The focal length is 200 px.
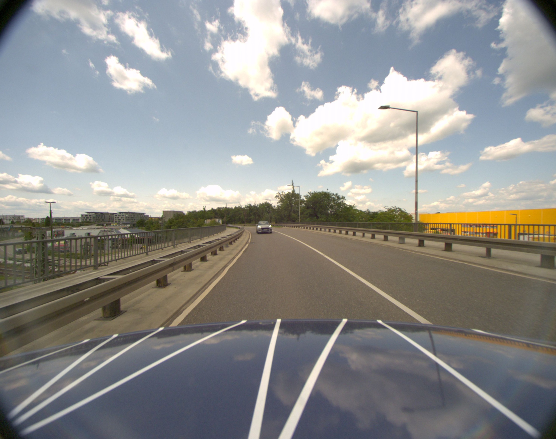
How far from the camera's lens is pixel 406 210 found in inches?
1911

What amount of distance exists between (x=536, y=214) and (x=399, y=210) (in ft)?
220

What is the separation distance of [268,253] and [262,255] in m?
0.43

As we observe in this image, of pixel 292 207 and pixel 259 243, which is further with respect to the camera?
pixel 292 207

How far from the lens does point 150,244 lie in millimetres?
8302

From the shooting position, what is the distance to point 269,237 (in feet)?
62.9

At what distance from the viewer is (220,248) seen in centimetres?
822

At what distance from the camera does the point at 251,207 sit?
67.4 m

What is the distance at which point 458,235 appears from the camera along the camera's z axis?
387 inches

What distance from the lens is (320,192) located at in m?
50.9

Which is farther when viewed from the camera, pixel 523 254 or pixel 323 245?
pixel 323 245

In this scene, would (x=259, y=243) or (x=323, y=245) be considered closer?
(x=323, y=245)

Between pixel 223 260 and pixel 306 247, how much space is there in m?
5.13

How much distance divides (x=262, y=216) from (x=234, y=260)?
70751 millimetres

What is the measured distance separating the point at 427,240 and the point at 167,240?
38.9 ft

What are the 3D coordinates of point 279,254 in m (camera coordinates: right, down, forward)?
(0.03, 1.60, 9.61)

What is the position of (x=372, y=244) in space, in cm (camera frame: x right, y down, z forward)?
(542, 134, 1136)

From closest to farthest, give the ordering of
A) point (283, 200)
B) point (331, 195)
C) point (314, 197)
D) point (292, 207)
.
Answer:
point (314, 197) < point (331, 195) < point (292, 207) < point (283, 200)

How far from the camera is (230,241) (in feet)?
35.3

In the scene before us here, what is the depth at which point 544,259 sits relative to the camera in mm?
4588

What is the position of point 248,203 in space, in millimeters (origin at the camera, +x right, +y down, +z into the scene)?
(-10763, -6399, 69587)

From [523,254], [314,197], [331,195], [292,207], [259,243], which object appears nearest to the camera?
[523,254]

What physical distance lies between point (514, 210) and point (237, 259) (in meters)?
120
